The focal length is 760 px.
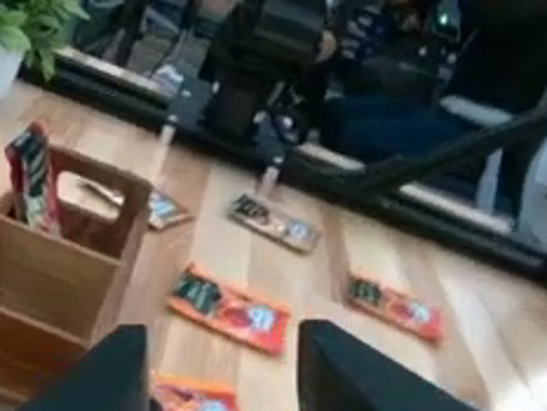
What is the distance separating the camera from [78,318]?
0.382 meters

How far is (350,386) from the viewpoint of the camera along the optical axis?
85mm

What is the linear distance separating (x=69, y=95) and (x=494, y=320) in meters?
0.445

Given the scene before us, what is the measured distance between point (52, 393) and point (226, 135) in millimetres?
679

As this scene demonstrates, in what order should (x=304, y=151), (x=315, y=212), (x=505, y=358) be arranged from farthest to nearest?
(x=304, y=151)
(x=315, y=212)
(x=505, y=358)

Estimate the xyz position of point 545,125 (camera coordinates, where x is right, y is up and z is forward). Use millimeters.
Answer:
(247, 73, 750)

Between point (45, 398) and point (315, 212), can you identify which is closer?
point (45, 398)

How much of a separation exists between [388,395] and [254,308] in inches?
16.49

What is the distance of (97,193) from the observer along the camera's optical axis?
0.571 meters

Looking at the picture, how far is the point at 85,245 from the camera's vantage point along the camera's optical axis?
18.02 inches

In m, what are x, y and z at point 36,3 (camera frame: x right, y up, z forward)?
(-0.191, 0.163, 0.596)

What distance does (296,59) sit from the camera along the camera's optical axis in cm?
70.3

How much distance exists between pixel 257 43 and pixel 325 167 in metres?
0.156

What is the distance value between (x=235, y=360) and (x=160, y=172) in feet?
0.839

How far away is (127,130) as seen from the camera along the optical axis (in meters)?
0.727

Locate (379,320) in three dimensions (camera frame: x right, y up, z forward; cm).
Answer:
(7.5, -8.4, 57.1)

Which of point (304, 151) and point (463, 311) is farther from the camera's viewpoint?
point (304, 151)

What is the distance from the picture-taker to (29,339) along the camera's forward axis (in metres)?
0.304

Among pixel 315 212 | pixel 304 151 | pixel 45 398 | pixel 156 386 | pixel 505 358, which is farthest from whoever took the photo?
pixel 304 151

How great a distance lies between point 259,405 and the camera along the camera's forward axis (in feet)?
1.346

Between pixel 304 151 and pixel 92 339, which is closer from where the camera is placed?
pixel 92 339

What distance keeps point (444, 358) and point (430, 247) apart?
0.747 feet

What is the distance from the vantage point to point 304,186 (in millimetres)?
771
